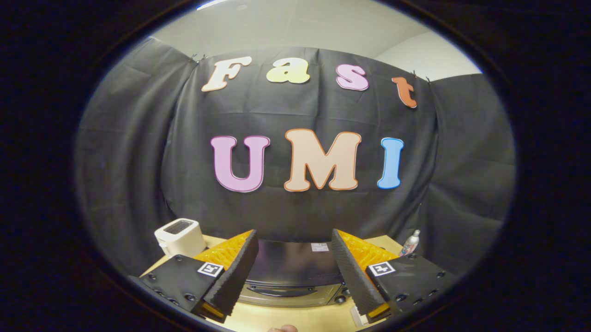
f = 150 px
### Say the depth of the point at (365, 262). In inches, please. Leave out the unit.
3.0

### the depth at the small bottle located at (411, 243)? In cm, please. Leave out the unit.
44.5

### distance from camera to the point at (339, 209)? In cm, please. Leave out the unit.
71.2

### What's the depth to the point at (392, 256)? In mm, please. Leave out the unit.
75

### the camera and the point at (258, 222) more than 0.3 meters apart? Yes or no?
yes

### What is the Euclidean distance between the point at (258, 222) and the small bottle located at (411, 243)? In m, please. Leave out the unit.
0.727

